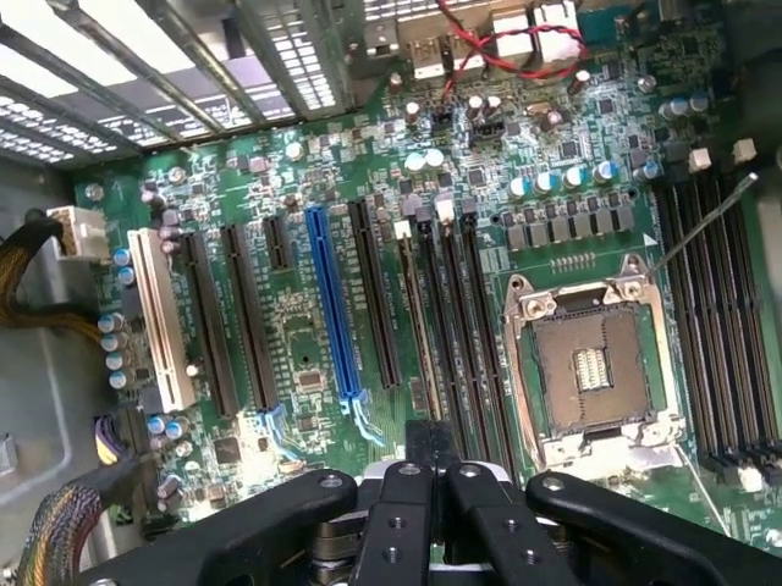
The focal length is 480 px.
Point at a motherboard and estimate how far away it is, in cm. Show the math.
Pixel: (433, 253)
Endpoints: (106, 359), (764, 268)
Size in the image = √((764 − 106)² + (359 − 268)²) = 664 px
True size ≈ 31.6 cm
Depth = focal length × true size ÷ size in the image = 480 × 31.6 ÷ 664 = 22.8 cm
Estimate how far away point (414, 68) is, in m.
0.212
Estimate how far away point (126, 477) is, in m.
0.180
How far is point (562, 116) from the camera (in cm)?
22.7
